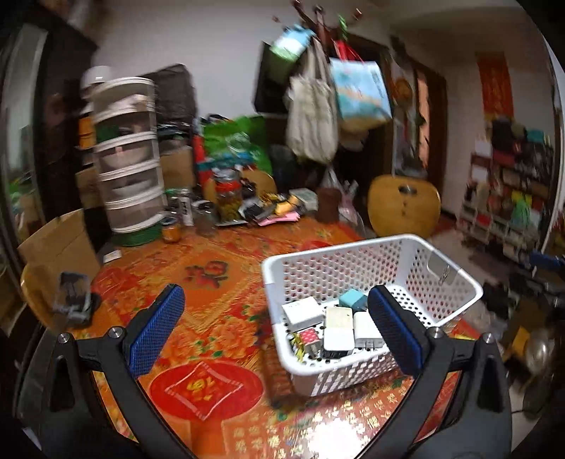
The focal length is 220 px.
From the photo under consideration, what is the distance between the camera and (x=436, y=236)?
83.09 inches

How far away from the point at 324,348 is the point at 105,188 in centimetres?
81.1

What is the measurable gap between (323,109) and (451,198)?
2978 mm

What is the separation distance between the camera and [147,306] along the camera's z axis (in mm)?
410

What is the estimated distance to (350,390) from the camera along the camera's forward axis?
0.770ft

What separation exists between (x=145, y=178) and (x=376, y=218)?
1121 millimetres

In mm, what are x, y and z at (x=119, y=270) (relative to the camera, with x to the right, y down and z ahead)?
(-486, 148, 530)

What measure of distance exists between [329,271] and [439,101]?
3.52 meters

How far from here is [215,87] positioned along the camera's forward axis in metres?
1.30

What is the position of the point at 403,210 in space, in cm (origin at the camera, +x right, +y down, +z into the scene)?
(67.8, -6.6, 103.0)

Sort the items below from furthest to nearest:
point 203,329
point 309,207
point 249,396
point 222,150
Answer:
point 222,150
point 309,207
point 203,329
point 249,396

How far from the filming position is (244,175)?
4.128 feet

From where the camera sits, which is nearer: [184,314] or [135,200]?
[184,314]

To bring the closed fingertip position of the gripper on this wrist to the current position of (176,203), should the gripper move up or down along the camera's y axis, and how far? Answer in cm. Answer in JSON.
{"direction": "up", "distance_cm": 10.6}

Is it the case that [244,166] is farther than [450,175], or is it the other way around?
[450,175]

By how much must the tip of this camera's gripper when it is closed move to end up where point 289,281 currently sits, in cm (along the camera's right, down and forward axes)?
(2.3, 6.9, 24.1)

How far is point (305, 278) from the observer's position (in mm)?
382

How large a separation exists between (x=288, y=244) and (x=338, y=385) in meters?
0.46

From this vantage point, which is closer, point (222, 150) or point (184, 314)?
point (184, 314)

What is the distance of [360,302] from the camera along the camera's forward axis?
0.36m

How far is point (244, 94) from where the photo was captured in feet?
4.61

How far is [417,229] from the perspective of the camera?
957 mm

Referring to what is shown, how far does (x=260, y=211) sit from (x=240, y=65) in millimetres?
1260

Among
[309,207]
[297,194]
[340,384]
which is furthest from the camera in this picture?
[297,194]

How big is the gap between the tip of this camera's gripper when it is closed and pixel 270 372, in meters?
0.25

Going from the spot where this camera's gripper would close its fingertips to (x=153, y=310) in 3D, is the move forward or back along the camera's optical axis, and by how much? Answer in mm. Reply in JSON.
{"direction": "back", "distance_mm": 51}

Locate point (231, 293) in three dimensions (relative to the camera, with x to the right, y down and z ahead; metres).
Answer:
(-0.102, 0.159, 0.463)
